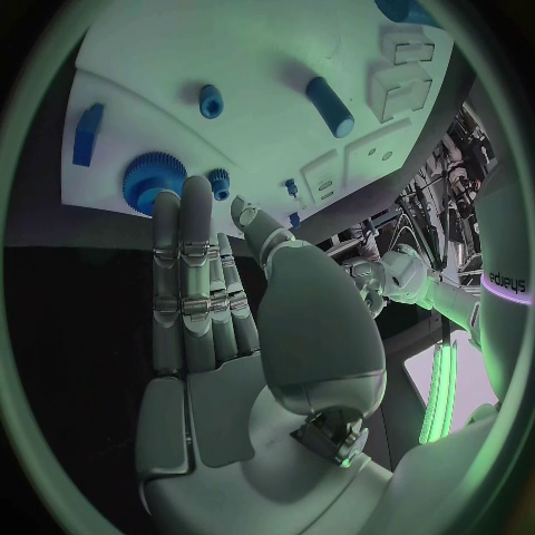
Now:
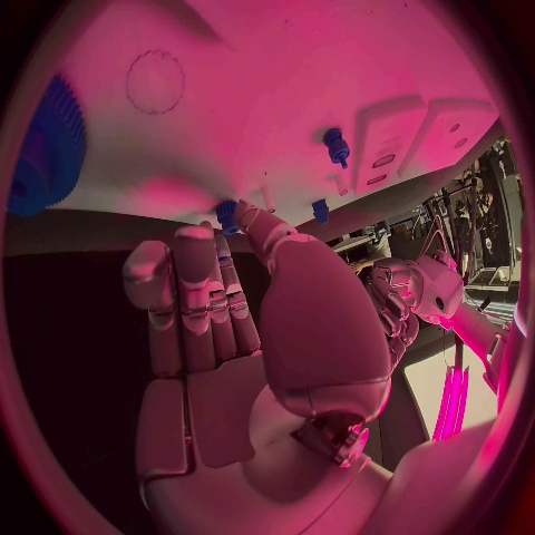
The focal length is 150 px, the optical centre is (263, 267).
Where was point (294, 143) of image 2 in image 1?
[270, 189]
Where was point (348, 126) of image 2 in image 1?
[296, 176]
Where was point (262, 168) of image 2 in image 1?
[256, 202]
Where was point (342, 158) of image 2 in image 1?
[294, 193]
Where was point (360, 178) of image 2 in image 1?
[314, 197]
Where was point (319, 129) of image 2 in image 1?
[281, 182]
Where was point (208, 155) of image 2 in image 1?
[232, 199]
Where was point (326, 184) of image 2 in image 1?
[294, 204]
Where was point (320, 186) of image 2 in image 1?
[290, 205]
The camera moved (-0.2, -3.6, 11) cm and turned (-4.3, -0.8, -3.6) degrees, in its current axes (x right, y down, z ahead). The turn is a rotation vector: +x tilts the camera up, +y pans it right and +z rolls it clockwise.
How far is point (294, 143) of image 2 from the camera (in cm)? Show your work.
In image 1: (270, 189)
Lens distortion: too large to triangulate
Depth ≈ 8.6 cm
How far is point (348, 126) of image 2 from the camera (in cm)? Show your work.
In image 1: (296, 176)
Lens distortion: too large to triangulate
Depth ≈ 7.5 cm
